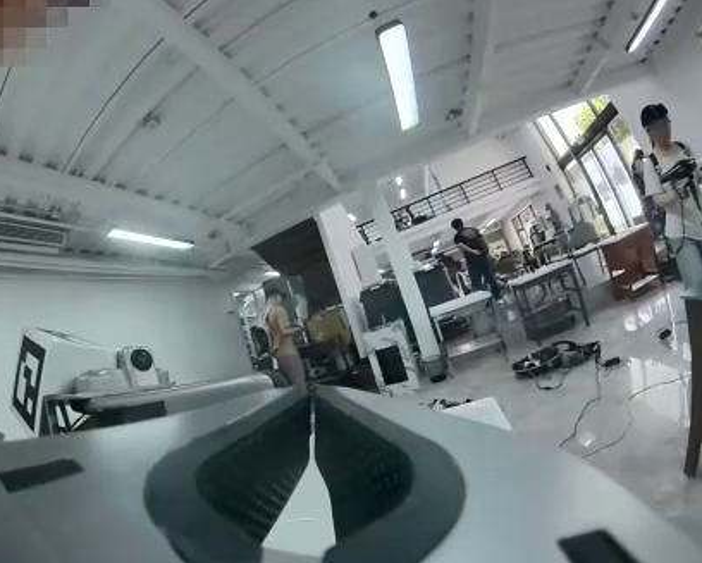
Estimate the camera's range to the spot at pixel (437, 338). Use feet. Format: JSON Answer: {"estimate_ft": 11.0}
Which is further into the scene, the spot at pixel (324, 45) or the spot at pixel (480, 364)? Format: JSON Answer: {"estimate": "spot at pixel (480, 364)"}
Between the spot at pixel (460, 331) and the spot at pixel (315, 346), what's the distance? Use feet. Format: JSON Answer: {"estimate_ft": 6.5}
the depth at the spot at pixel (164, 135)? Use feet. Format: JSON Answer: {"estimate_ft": 5.3}
